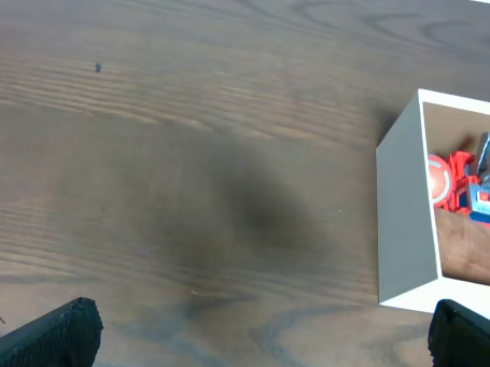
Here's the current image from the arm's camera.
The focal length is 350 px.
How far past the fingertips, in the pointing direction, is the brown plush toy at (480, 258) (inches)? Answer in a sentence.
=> The remaining forward travel before the fingers are even with the brown plush toy at (480, 258) is 6.6in.
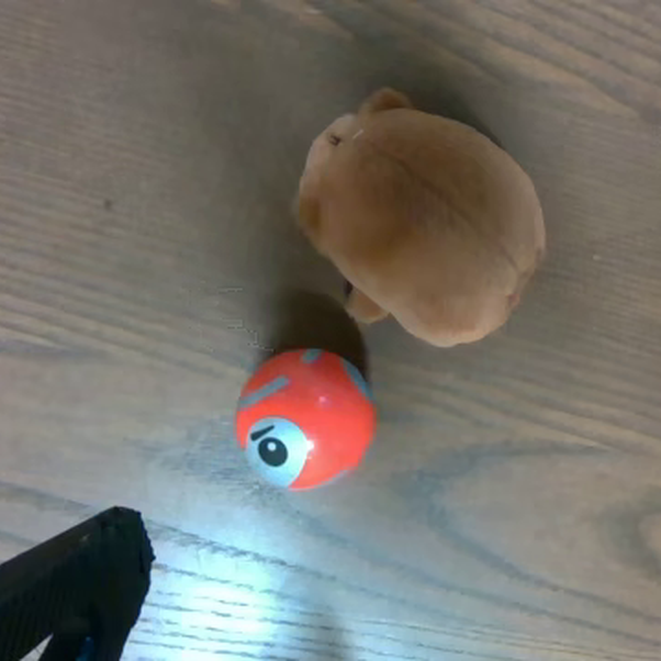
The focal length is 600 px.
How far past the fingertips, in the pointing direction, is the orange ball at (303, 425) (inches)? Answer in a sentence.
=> The remaining forward travel before the fingers are even with the orange ball at (303, 425) is 4.6in.
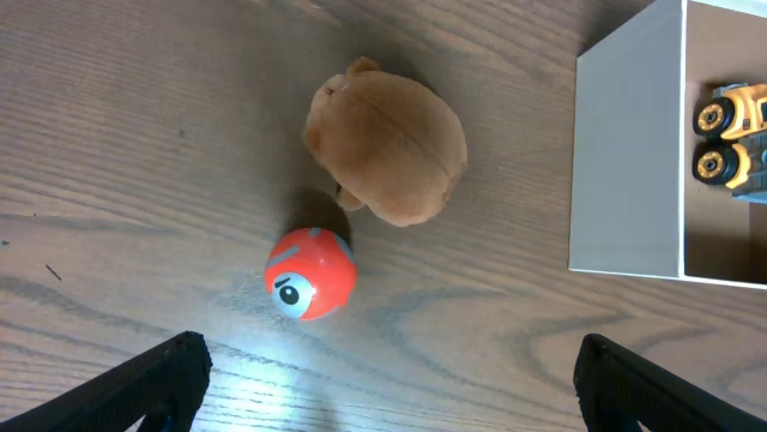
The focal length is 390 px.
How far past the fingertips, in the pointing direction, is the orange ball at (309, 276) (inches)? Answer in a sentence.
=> The remaining forward travel before the fingers are even with the orange ball at (309, 276) is 4.6in.
